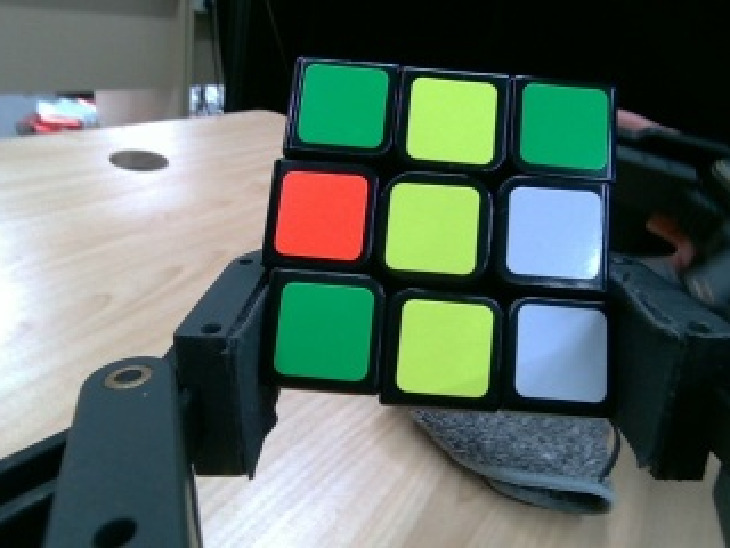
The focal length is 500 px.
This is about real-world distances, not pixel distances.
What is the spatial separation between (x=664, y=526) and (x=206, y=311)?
25.6cm

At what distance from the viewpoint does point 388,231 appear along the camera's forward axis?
0.086 m

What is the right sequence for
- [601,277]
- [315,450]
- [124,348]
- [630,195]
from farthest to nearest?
[124,348], [315,450], [630,195], [601,277]

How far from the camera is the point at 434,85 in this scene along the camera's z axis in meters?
0.087

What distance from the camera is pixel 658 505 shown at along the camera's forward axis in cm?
24.3

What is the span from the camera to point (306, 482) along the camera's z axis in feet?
0.707

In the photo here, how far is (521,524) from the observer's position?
0.219 meters

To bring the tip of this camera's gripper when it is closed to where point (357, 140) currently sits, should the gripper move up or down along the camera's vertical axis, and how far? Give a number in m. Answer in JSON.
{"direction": "up", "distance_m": 0.026}

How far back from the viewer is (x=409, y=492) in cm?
22.2

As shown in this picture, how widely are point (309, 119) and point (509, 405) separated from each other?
0.061 meters

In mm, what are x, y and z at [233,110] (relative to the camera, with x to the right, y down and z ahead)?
(-397, -496, 1514)

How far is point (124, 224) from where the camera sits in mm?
360

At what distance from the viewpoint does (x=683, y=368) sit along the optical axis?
67 millimetres

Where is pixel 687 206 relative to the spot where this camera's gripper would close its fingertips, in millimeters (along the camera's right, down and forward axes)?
(117, -29, 83)

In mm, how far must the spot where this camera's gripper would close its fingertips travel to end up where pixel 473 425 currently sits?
159

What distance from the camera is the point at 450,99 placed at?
87 mm

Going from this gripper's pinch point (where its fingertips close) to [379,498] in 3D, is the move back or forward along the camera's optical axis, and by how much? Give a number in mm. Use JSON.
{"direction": "forward", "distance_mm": 105}

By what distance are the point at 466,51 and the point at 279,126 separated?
0.691m

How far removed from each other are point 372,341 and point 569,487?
18.7 cm

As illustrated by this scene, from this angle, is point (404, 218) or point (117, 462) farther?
point (404, 218)

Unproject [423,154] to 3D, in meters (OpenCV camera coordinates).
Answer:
(0.010, -0.021, 0.087)

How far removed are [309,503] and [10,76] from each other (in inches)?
65.60

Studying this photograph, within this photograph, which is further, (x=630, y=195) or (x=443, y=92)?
(x=630, y=195)

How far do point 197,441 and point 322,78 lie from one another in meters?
0.065

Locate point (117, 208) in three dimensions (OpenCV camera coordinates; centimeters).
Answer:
(-18.6, -4.9, 37.6)

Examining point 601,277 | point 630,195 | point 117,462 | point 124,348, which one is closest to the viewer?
point 117,462
